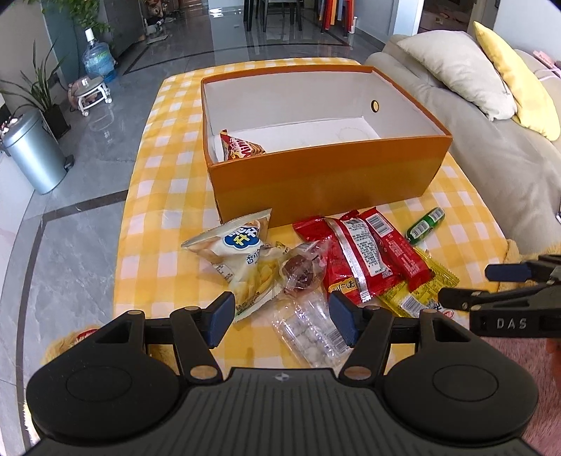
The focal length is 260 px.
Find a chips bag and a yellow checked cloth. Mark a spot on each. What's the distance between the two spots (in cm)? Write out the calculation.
Chips bag: pixel (234, 247), depth ≈ 22.9 cm
Yellow checked cloth: pixel (170, 205), depth ≈ 33.3 cm
Offset across the image ≈ 12.1 cm
Depth offset = 33.3 - 22.9 = 10.4 cm
Distance = √(offset across the image² + depth offset²) = √(12.1² + 10.4²) = 16.0 cm
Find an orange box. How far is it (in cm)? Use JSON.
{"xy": [320, 124], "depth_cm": 44.0}
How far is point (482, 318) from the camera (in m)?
0.130
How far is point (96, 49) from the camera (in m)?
1.333
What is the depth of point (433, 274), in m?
0.249
